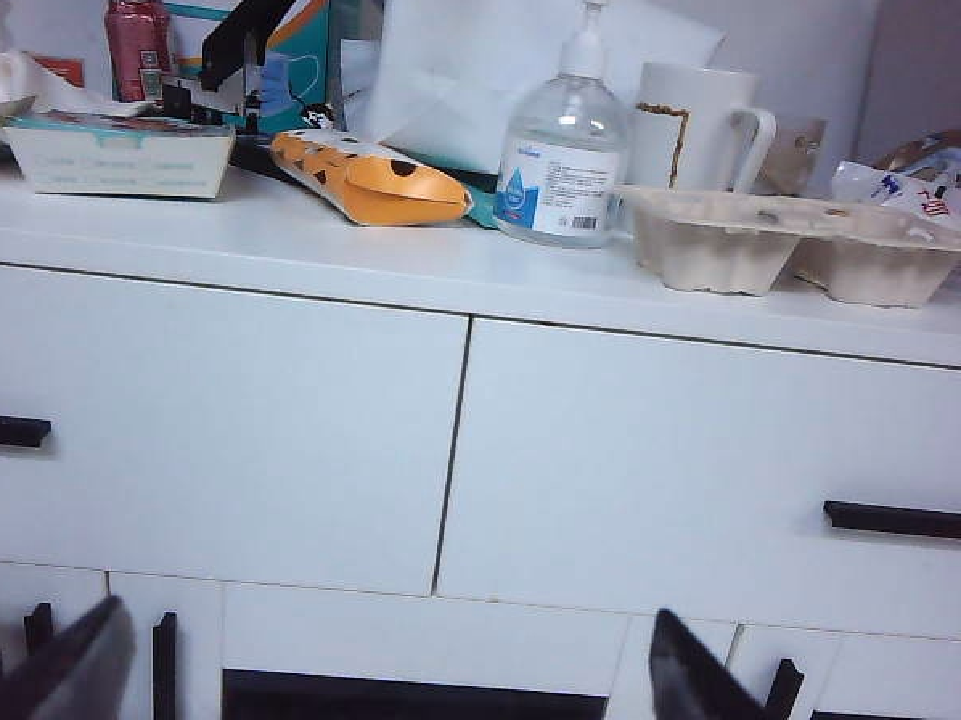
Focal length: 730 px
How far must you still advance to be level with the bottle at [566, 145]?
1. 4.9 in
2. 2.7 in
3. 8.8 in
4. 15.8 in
4
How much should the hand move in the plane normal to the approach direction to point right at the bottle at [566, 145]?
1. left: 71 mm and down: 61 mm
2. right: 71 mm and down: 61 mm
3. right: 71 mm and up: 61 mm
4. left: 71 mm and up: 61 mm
2
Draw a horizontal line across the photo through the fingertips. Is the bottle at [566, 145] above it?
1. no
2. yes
2
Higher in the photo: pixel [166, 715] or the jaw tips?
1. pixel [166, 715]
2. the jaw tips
2
